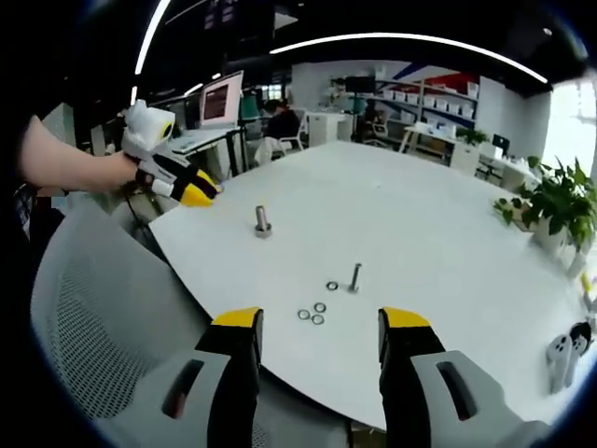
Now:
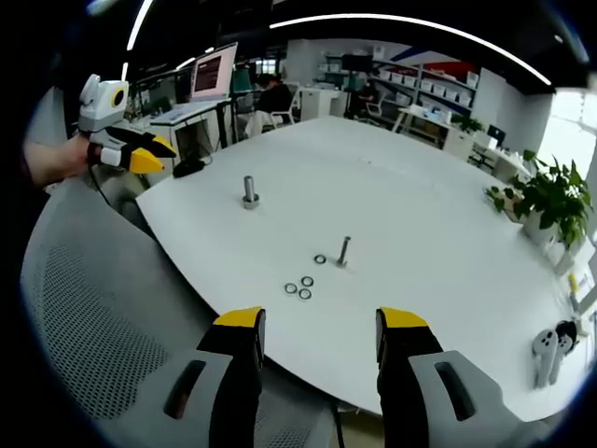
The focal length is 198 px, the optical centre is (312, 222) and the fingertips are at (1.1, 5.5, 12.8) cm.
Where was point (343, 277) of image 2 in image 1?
[355, 302]
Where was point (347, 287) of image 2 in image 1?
[359, 311]
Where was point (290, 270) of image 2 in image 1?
[303, 297]
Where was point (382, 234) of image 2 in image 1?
[393, 258]
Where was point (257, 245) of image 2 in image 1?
[270, 273]
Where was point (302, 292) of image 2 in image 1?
[315, 318]
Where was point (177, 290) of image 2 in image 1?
[190, 314]
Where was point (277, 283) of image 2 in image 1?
[290, 309]
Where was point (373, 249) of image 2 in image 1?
[384, 273]
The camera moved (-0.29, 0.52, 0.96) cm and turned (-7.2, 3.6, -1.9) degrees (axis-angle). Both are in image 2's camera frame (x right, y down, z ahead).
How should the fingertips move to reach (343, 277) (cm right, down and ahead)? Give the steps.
Match in image 1: (355, 302)
Lens distortion: small
Without the rotation = (355, 302) rotated by (7.2, -3.6, 1.9) degrees = (339, 275)
Parallax in x = 339 - 343 = -4 px, too small to triangulate
Depth by eye ≈ 28.8 cm
Right of the camera ≈ 4.7 cm
Down from the camera ≈ 8.3 cm
From the fingertips = (right, down, depth) - fingertips = (4.7, 8.3, 28.8) - (1.1, 5.5, 12.8) = (3.6, 2.8, 16.0) cm
If I closed now, would that point be between the fingertips? no
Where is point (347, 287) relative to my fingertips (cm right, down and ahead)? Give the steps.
Match in image 1: (359, 311)
Lens distortion: small
Without the rotation = (359, 311) rotated by (7.2, -3.6, 1.9) degrees = (342, 283)
Parallax in x = 342 - 347 = -5 px, too small to triangulate
Depth by eye ≈ 27.7 cm
Right of the camera ≈ 5.1 cm
Down from the camera ≈ 9.5 cm
From the fingertips = (right, down, depth) - fingertips = (5.1, 9.5, 27.7) - (1.1, 5.5, 12.8) = (4.0, 4.0, 14.9) cm
If I closed now, would that point be between the fingertips? no
